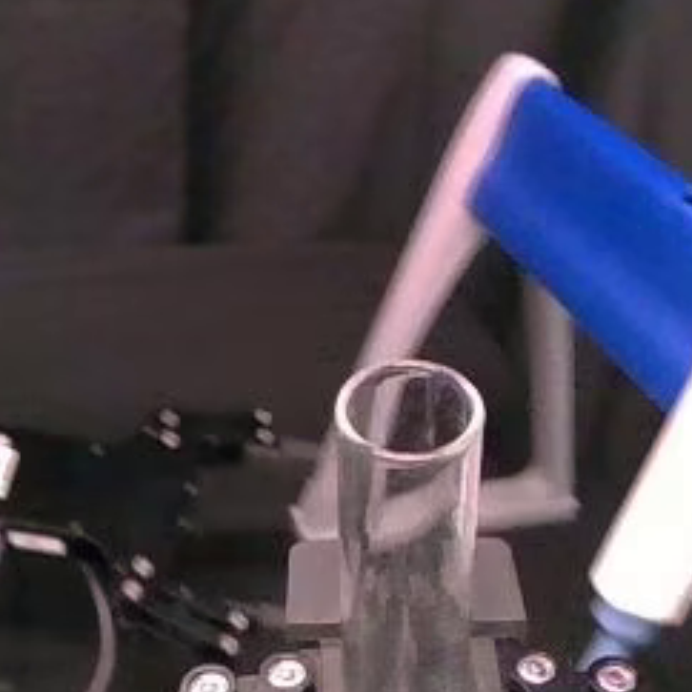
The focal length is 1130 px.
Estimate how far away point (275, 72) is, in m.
0.873
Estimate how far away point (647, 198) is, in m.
0.428
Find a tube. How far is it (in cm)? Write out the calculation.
Location: (410, 418)
Opposite edges: (344, 581), (470, 581)
Apparent size = 470 − 344 = 126 px
True size ≈ 1.5 cm
Depth = focal length × true size ÷ apparent size = 1130 × 1.5 ÷ 126 = 13.5 cm
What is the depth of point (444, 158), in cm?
93.0
